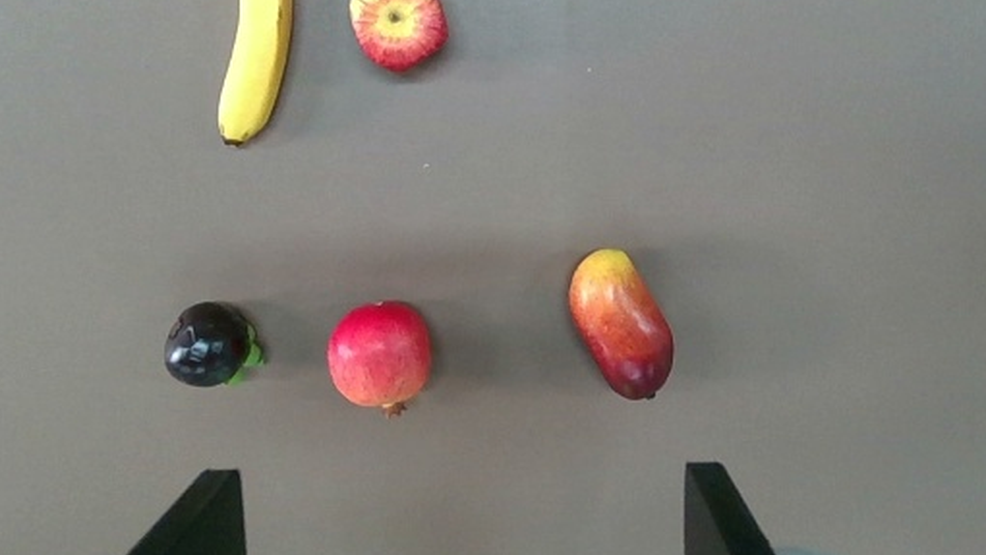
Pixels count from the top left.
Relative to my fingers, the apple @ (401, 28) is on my left.
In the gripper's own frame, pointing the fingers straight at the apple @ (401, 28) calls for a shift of 2.7 in left and 5.9 in up.
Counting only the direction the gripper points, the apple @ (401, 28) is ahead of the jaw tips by 14.4 in.
